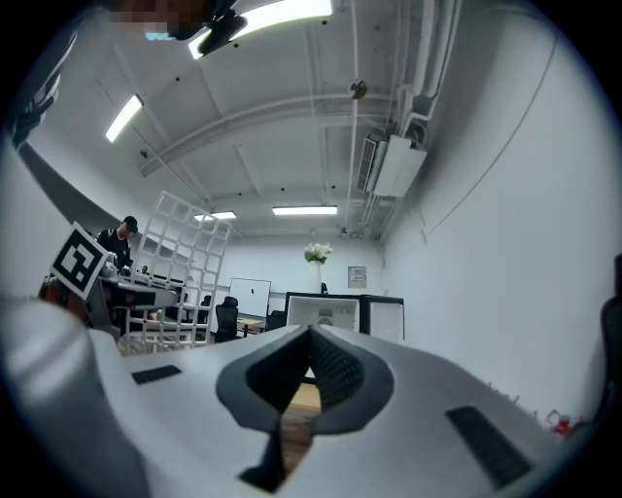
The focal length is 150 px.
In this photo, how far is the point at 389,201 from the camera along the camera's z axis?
8.859 feet

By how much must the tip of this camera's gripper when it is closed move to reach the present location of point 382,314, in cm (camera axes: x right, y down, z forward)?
(39.1, 30.8, 61.9)

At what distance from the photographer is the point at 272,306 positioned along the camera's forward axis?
341.4 cm

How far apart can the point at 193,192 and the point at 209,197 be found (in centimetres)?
41.2

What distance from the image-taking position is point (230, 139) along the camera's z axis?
6.022 feet

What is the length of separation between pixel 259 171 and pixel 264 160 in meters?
0.313

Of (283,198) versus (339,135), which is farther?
(283,198)

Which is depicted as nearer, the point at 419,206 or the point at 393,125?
the point at 393,125

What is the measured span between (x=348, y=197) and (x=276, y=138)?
155.0 centimetres

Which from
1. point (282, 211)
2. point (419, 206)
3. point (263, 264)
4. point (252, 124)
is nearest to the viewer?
point (252, 124)

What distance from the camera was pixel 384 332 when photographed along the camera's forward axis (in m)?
0.699

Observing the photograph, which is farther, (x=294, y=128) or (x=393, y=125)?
(x=294, y=128)

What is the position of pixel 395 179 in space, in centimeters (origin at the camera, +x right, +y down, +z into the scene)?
(119.1, -100.8, 184.3)

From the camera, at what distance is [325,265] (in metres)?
3.693

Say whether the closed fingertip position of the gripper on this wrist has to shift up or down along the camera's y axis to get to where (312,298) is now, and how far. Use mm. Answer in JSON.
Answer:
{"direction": "down", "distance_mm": 209}

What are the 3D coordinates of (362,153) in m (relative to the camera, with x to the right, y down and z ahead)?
(0.662, -1.263, 1.676)

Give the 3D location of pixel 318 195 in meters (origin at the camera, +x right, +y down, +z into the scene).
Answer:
(0.120, -1.126, 3.001)

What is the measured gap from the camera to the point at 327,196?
9.575ft

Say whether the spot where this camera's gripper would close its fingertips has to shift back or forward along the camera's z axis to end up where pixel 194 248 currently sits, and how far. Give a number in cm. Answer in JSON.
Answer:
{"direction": "forward", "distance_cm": 10.6}

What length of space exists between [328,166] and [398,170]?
1223mm

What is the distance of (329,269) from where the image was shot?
362.7cm

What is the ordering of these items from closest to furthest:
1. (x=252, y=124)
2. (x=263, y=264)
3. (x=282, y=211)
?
(x=252, y=124), (x=282, y=211), (x=263, y=264)

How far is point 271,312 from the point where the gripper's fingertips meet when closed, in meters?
3.713

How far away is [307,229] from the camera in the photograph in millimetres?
3777

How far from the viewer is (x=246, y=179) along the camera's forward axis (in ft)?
8.941

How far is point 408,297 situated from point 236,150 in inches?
154.19

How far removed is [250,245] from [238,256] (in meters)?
0.470
